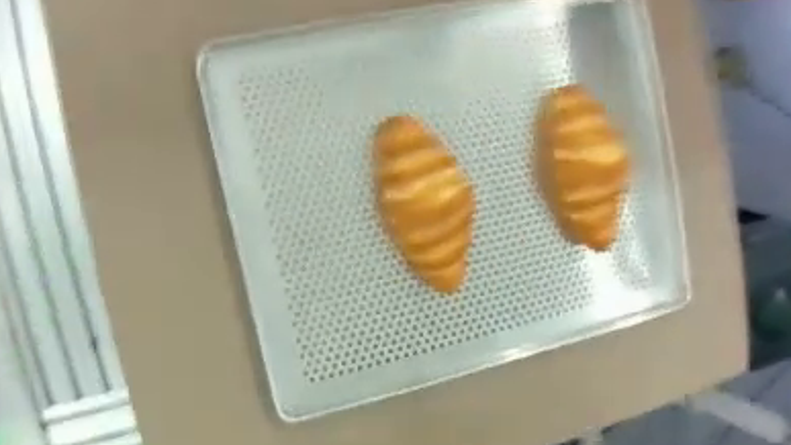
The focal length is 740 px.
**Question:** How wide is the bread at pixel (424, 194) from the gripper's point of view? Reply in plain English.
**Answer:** Roughly 0.073m.

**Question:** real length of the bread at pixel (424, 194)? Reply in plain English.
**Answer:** That's around 0.130m.

